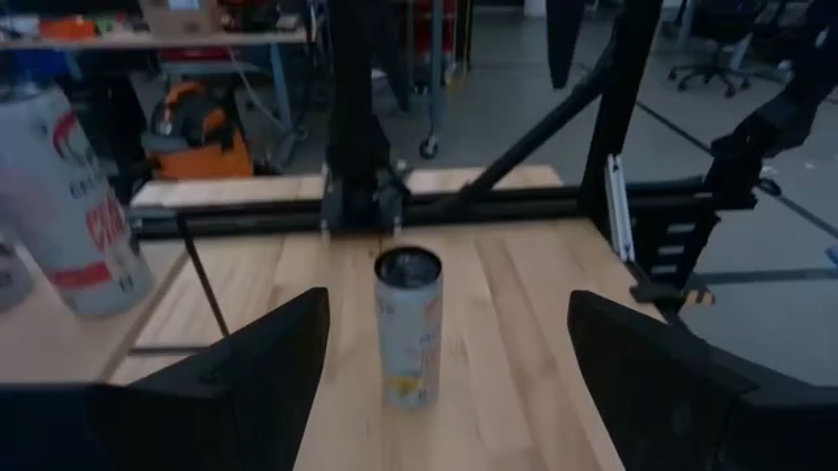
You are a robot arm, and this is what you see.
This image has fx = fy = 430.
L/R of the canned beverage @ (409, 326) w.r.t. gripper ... Left.
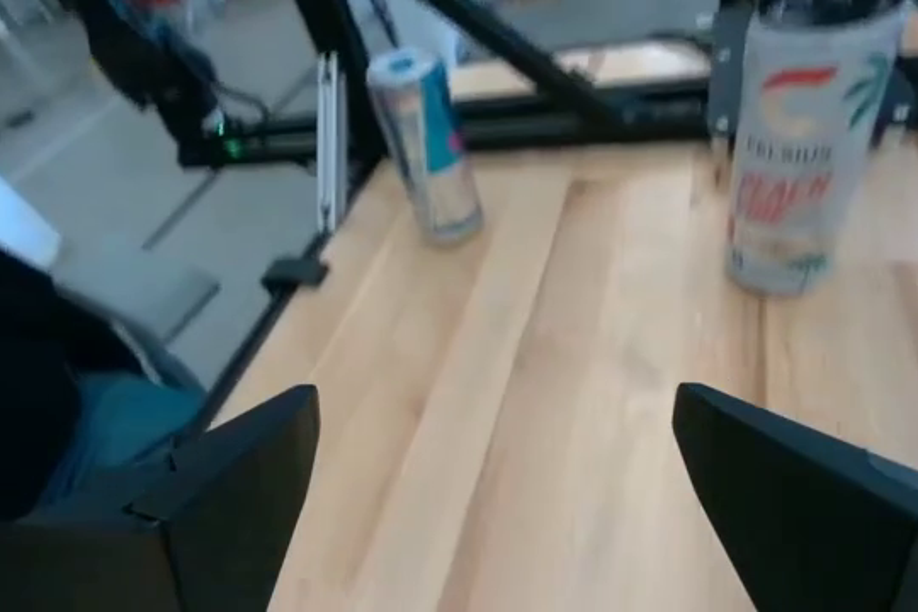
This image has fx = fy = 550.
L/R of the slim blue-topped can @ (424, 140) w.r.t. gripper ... Left.
